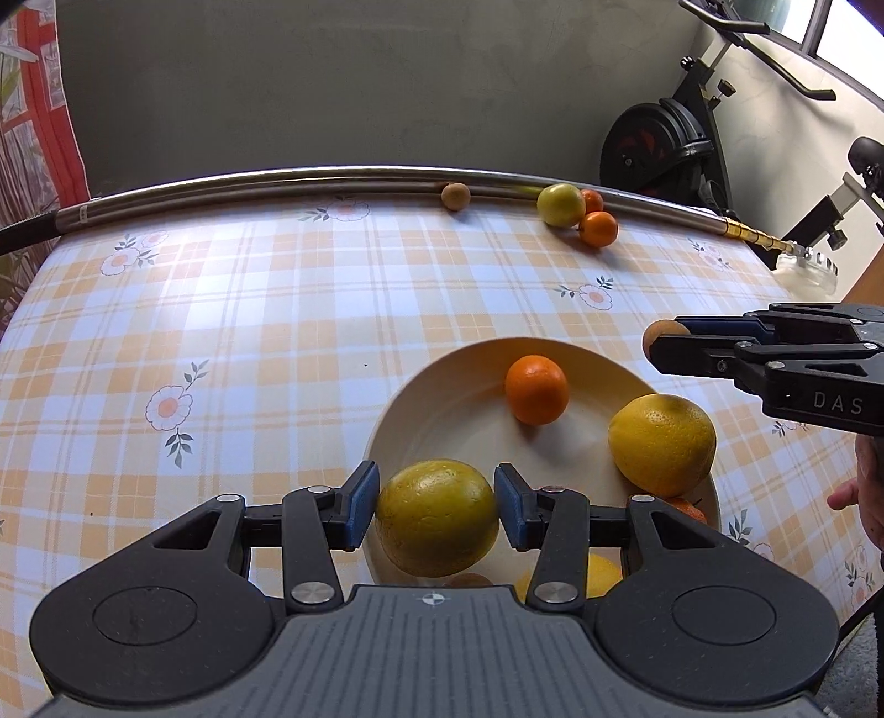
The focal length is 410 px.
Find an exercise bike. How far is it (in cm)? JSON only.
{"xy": [661, 151], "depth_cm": 97.8}
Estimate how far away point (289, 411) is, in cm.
21.8
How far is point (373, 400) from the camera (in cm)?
23.1
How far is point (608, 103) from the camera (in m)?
1.179
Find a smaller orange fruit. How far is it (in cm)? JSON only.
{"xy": [596, 228], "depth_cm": 34.8}
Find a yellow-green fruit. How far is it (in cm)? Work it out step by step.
Position in the image: (437, 510)
Edge pixels: (377, 527), (496, 508)
Apparent size = √((496 − 377)² + (527 − 508)²) = 121 px
Real size ≈ 3.8 cm
Distance from the camera = focal length × real size ÷ apparent size = 410 × 3.8 ÷ 121 = 12.9 cm
